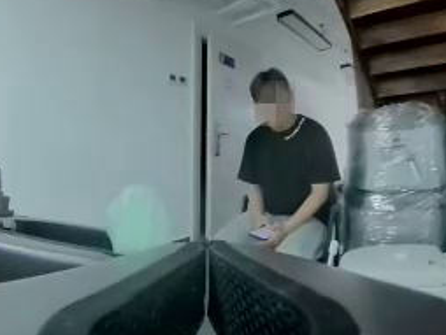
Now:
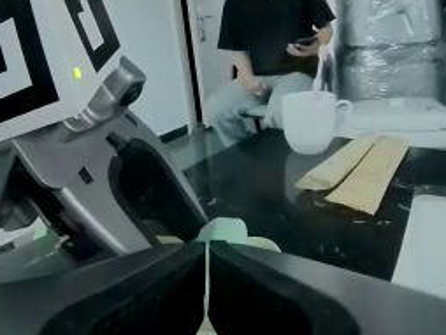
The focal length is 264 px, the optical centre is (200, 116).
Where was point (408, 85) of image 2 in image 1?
[414, 230]
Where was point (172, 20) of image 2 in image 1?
[191, 133]
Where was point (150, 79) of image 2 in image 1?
[160, 188]
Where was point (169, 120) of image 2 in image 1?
[173, 230]
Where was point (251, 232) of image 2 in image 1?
out of view
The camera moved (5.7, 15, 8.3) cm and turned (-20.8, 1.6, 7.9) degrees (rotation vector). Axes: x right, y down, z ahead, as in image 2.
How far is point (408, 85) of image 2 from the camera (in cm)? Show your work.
Same point in image 1: (414, 230)
Lens distortion: too large to triangulate
Depth by eye ~ 101.7 cm
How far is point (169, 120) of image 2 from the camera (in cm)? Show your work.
Same point in image 1: (173, 230)
Lens distortion: too large to triangulate
Depth by eye ~ 240.2 cm
